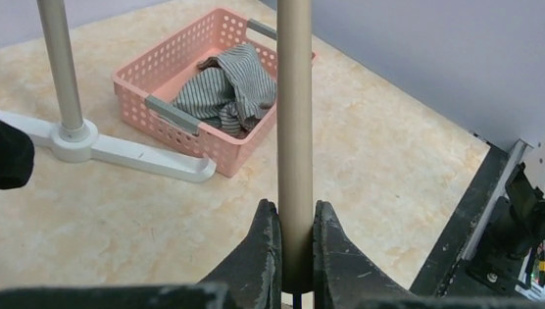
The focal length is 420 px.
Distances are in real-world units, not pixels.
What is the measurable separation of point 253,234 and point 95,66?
2.246 ft

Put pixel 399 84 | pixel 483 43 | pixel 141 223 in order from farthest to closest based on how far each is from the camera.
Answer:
pixel 399 84 > pixel 483 43 > pixel 141 223

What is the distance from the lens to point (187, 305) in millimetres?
36

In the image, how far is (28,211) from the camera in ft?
1.665

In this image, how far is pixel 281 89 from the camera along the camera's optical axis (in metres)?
0.121

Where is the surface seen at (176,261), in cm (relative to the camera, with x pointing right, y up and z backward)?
(-11.1, -12.6, -50.5)

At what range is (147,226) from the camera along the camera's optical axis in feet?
1.735

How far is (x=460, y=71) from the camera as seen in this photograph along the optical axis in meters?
0.856

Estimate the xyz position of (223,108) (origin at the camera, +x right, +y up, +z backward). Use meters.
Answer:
(-0.072, 0.069, -0.647)

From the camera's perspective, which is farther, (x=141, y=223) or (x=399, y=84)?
(x=399, y=84)

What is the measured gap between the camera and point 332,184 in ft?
2.121

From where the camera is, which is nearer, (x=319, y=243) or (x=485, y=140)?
(x=319, y=243)

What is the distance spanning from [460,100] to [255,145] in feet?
1.655

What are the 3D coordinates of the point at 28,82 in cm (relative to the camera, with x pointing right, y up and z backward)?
(-36.1, 10.6, -65.1)

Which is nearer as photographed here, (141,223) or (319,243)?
(319,243)

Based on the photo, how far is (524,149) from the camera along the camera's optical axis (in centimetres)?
82.8

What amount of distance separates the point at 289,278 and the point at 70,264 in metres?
0.430

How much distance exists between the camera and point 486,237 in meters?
0.621

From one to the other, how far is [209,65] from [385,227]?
0.392 meters

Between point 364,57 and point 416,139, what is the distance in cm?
29.0

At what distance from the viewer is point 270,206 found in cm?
13.8

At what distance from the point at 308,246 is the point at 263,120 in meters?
0.478

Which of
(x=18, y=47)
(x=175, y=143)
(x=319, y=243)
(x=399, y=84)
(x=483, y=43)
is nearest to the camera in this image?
(x=319, y=243)
